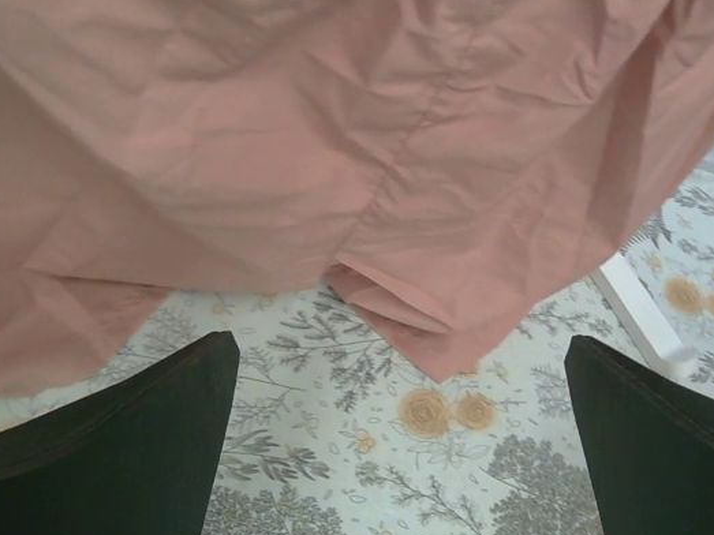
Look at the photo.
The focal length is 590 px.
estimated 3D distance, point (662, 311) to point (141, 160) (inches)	18
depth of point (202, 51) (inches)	10
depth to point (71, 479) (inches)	3
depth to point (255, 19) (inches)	9
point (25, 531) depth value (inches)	3
